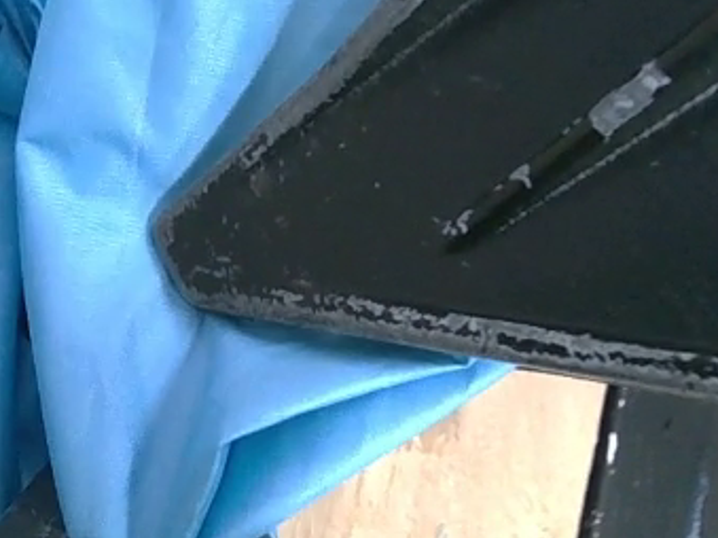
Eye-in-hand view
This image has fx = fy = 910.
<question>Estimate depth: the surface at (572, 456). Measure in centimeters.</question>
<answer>30.0 centimeters</answer>
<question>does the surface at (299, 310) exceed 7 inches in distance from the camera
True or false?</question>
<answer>False</answer>
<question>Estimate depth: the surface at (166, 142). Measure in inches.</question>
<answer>4.5 inches</answer>
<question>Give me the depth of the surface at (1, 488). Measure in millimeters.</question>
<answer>117 millimeters</answer>
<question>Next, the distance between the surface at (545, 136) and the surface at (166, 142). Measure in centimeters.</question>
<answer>4.7 centimeters</answer>
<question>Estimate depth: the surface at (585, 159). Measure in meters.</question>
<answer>0.095 meters</answer>
